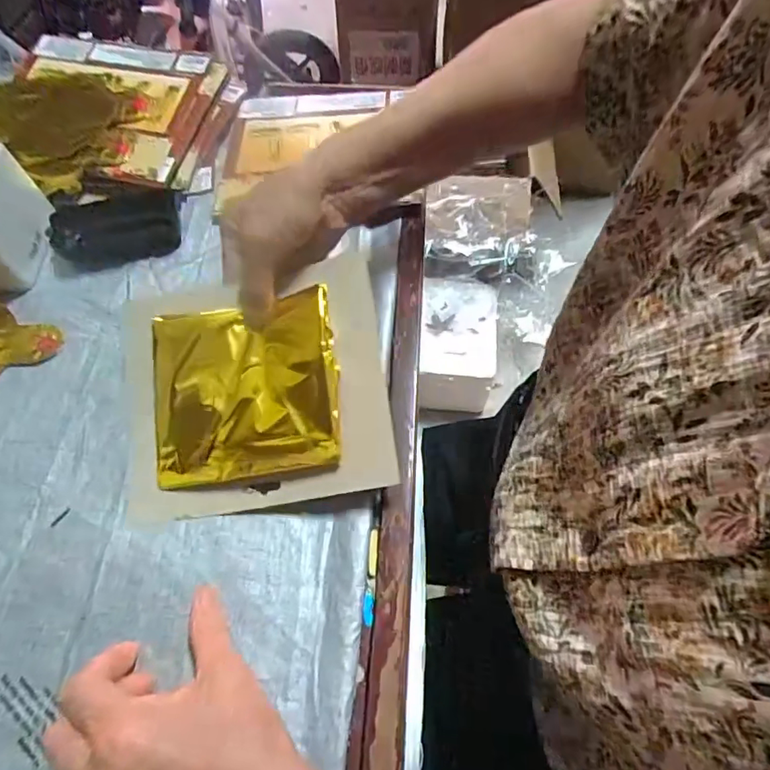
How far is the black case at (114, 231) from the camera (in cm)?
46.6
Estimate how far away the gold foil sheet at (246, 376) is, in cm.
36.3
